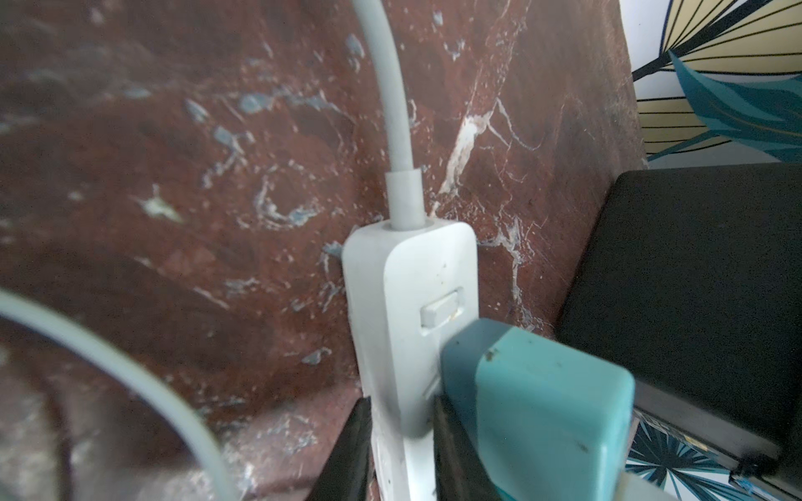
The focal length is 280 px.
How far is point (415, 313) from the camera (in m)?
0.082
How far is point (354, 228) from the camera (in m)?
0.096
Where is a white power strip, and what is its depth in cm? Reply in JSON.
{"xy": [403, 303], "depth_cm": 7.8}
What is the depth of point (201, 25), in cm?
6.4
